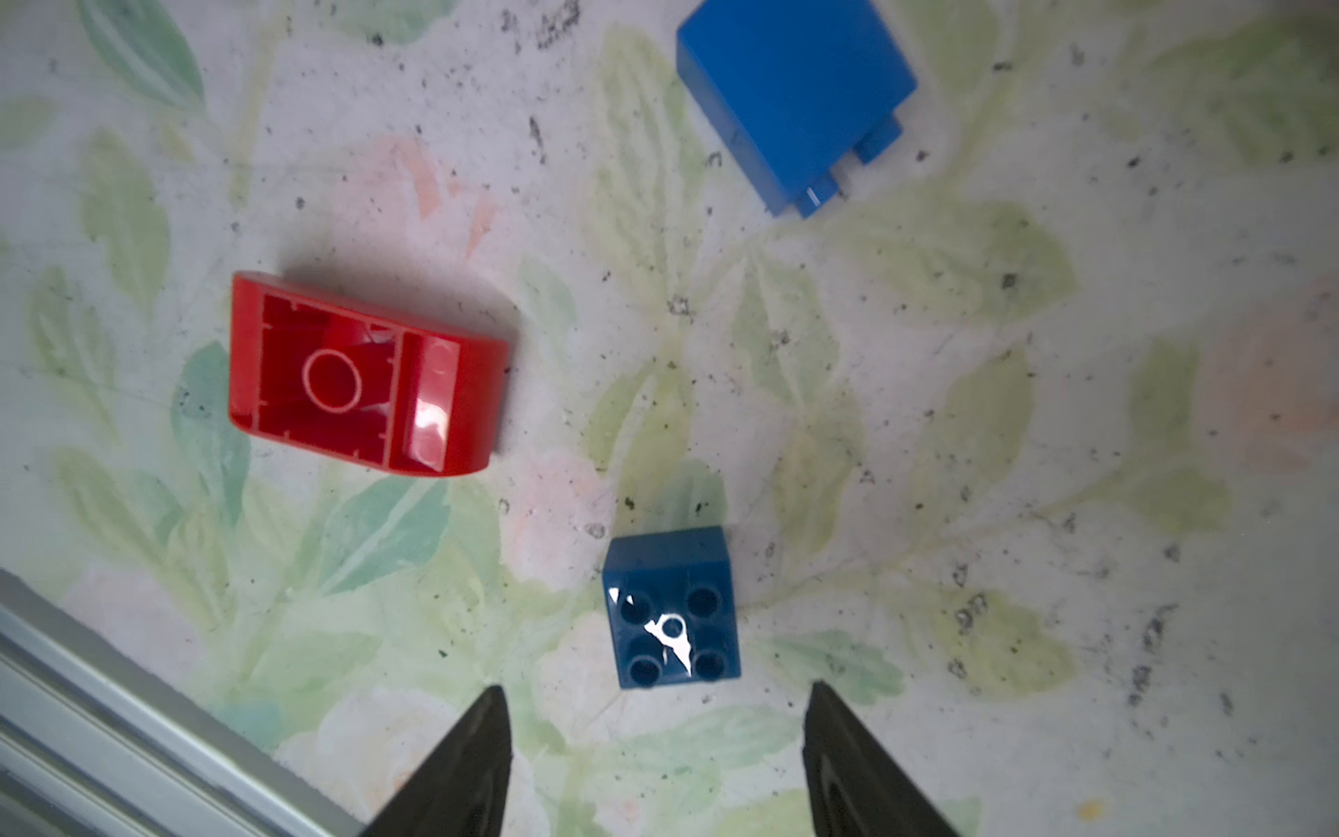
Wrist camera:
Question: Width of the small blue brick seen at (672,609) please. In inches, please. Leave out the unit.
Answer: 1.3

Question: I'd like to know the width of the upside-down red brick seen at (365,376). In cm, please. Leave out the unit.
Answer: 3.6

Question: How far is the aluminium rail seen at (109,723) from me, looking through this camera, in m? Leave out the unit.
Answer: 0.162

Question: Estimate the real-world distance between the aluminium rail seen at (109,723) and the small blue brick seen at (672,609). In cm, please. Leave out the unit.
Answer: 20.6

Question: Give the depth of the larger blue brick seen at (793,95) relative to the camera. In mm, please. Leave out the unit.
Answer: 94

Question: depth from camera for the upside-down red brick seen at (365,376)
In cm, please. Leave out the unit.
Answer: 11.6

